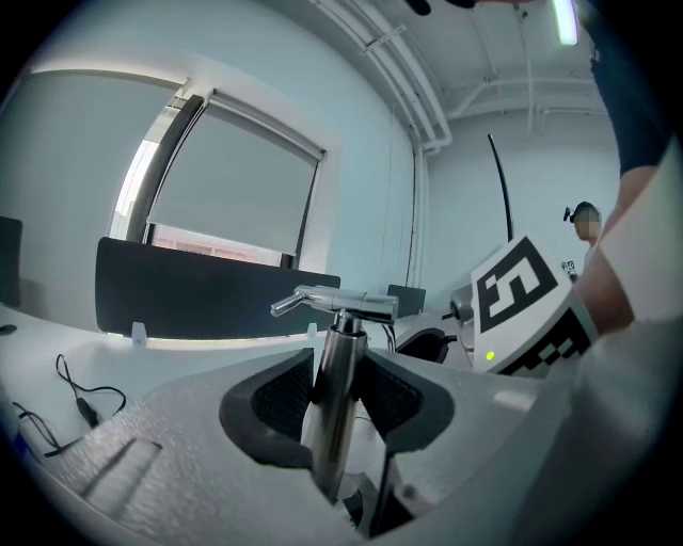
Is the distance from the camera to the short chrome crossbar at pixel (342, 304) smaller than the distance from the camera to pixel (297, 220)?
yes
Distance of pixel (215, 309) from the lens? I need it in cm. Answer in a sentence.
The z-distance from the camera to pixel (215, 309) is 37.8 cm.
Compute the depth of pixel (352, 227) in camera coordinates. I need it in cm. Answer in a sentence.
In camera coordinates, pixel (352, 227) has a depth of 87.6 cm.
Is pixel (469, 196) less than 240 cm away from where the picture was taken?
yes
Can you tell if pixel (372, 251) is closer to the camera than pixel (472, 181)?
yes
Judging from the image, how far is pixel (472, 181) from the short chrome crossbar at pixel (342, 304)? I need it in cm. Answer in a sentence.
The real-world distance between pixel (472, 181) and the short chrome crossbar at pixel (342, 304) is approximately 223.4 cm.
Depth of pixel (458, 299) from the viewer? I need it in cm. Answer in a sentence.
Relative to the camera, pixel (458, 299) sits at a depth of 10.9 cm.
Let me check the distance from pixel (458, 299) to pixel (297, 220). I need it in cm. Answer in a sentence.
The direct distance between pixel (458, 299) and pixel (297, 220) works out to 87.3 cm.
